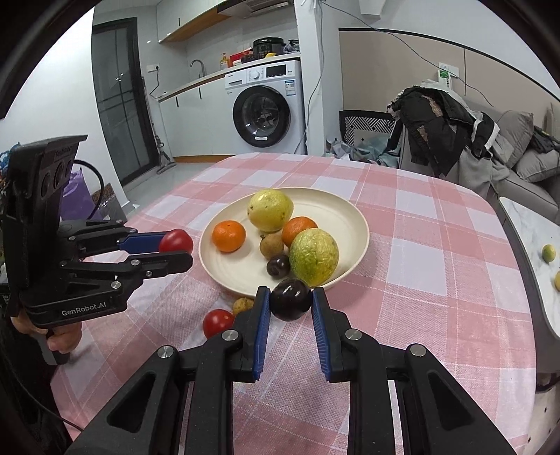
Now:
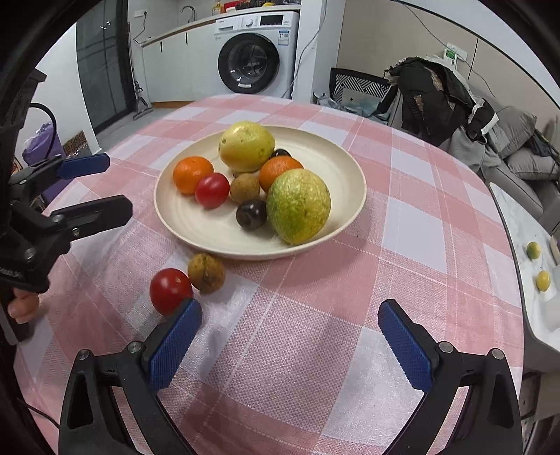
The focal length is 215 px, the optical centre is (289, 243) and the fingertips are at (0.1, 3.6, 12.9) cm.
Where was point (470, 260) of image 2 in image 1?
[472, 280]
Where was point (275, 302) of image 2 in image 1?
[300, 332]
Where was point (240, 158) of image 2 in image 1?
[266, 221]
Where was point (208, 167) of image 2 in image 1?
[241, 229]
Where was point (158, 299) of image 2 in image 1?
[210, 332]
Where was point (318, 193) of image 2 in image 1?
[325, 246]
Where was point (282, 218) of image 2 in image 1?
[300, 267]
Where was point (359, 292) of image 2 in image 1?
[367, 320]
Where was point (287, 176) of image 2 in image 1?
[302, 235]
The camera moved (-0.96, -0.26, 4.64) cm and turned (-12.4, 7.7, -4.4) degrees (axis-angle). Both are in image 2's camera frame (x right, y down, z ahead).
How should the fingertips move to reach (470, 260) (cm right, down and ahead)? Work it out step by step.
Same point in image 1: (472, 280)
Lens distortion: significant, but it mostly cancels in the depth
Corrected for the turn = (472, 280) rotated by (12.4, -7.7, 4.4) degrees = (423, 243)
Shift in x = 423 − 470 = -47 px
Pixels from centre = 423 − 289 = 134 px
Depth = (focal length × move right − pixels from centre × move ahead) / shift = (215 × (-0.96) − 134 × 4.64) / (-47) = (-206.4 − 621.76) / (-47) = -828.16 / (-47) = 17.6 cm
Right of the camera ≈ 20.2 cm
Down from the camera ≈ 1.9 cm
Offset = (right, down, depth) − fingertips = (20.2, 1.9, 17.6) − (0.1, 3.6, 12.9) = (20.1, -1.7, 4.7) cm
Between the fingers? no
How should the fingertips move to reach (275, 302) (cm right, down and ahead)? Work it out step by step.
Same point in image 1: (300, 332)
Lens distortion: too large to triangulate
Estimated depth ≈ 13.9 cm
Right of the camera = (x − centre x) × depth / focal length = (275 − 289) × 13.9 / 215 = -0.9 cm
Down from the camera = (y − centre y) × depth / focal length = (302 − 243) × 13.9 / 215 = 3.8 cm
Offset = (right, down, depth) − fingertips = (-0.9, 3.8, 13.9) − (0.1, 3.6, 12.9) = (-1.0, 0.2, 1.0) cm
Between the fingers? maybe
